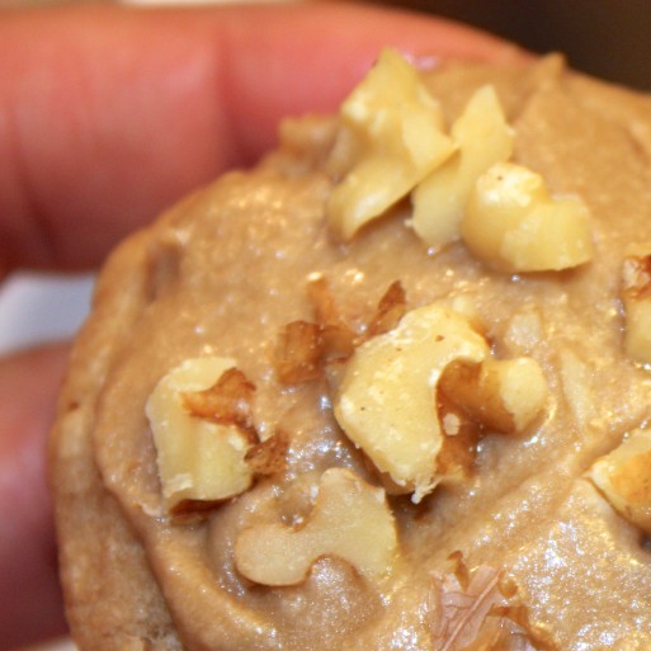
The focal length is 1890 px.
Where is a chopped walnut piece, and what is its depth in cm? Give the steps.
Location: (428, 407)
Edge pixels: (344, 430), (532, 361)
Apparent size = √((532 - 344)² + (430 - 361)²) = 200 px
True size ≈ 1.3 cm
Depth = focal length · true size / apparent size = 1890 · 1.3 / 200 = 12.3 cm
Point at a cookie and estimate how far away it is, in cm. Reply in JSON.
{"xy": [481, 494], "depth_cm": 12.2}
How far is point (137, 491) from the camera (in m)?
0.126
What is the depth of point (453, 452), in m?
0.120
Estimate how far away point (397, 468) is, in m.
0.117
